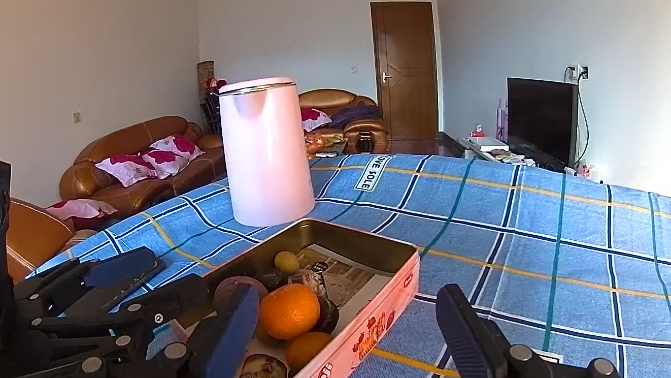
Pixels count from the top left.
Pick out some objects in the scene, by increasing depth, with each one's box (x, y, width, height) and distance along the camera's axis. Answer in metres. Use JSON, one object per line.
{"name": "orange fruit", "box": [286, 331, 46, 41], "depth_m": 0.202}
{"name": "orange fruit", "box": [258, 284, 62, 56], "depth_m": 0.211}
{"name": "purple round fruit", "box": [213, 276, 55, 36], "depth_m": 0.244}
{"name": "small yellow-green fruit", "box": [274, 251, 26, 24], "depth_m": 0.327}
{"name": "pink kettle", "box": [219, 77, 96, 150], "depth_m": 0.435}
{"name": "black flat-screen television", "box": [508, 78, 71, 94], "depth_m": 1.497}
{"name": "brown leather sofa", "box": [59, 116, 166, 101], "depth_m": 1.698}
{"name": "pink and white pillow", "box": [95, 155, 64, 32], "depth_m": 1.905}
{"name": "pink and white pillow", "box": [142, 149, 49, 30], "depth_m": 2.310}
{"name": "pink and white pillow", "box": [150, 135, 54, 25], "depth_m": 2.688}
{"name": "pink and white pillow", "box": [301, 108, 30, 24], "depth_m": 3.530}
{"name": "brown leather sofa", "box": [299, 88, 89, 65], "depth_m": 3.768}
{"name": "brown wooden door", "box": [371, 2, 67, 138], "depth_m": 3.923}

